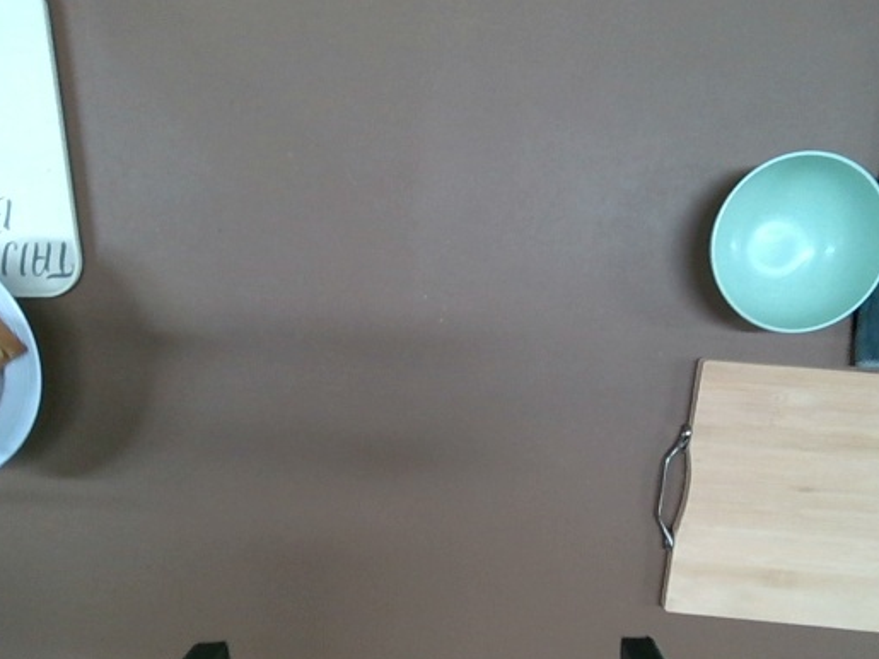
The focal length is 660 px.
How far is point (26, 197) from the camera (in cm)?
57.5
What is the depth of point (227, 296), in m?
0.584
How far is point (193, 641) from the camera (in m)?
0.662
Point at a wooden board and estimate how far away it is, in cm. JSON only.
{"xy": [818, 521], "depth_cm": 58.3}
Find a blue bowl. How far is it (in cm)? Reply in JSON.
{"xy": [803, 231], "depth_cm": 52.7}
